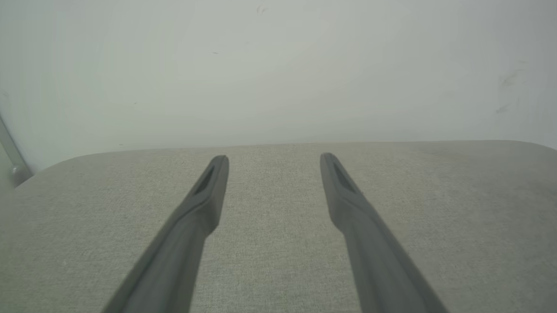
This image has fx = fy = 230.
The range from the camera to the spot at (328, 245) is 25 centimetres.
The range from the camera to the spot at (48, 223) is 28 centimetres.
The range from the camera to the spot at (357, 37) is 54 centimetres.
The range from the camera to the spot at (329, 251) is 24 centimetres.
